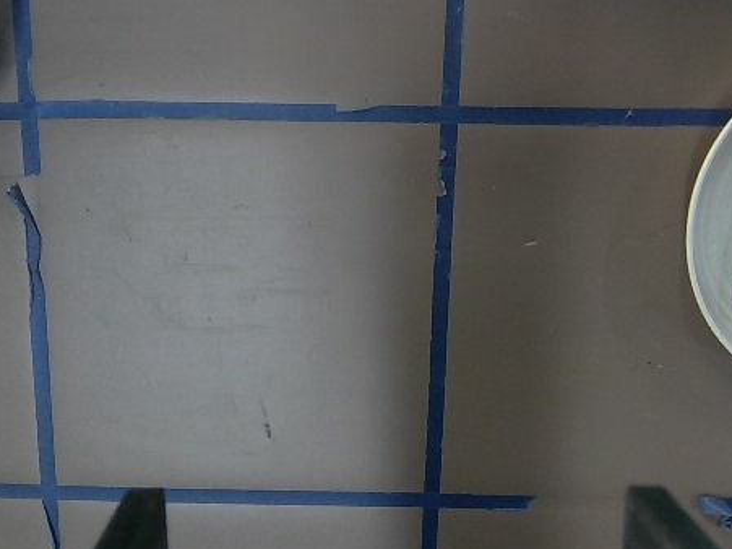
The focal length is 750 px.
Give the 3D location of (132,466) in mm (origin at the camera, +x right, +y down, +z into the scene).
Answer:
(-146, 120, 471)

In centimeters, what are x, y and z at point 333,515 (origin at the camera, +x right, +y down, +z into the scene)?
(-2.1, 15.2, 48.3)

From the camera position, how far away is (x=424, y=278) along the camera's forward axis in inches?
17.66

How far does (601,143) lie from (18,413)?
1.263 feet

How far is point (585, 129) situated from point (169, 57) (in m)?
0.239

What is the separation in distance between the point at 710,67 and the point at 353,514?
13.34 inches

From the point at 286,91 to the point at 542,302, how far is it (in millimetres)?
195

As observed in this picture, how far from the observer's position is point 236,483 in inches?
18.73

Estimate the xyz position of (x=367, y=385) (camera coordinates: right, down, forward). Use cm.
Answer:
(0.1, 6.8, 46.3)

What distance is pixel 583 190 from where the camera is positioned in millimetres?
439

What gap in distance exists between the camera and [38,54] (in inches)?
16.17

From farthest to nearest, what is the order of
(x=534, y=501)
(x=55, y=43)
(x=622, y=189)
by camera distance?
(x=534, y=501) → (x=622, y=189) → (x=55, y=43)

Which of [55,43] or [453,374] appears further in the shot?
[453,374]

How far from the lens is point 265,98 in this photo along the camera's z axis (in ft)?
1.381

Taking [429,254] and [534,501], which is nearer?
[429,254]

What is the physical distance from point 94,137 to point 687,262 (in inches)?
13.37

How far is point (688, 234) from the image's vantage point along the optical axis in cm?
41.9

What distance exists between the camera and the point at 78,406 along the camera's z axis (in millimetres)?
461

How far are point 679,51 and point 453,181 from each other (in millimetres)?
143

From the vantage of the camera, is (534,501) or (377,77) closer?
(377,77)

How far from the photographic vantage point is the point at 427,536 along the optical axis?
1.601 ft

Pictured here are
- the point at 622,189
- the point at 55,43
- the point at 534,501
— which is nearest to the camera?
the point at 55,43

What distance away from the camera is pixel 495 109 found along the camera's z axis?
42.7 centimetres
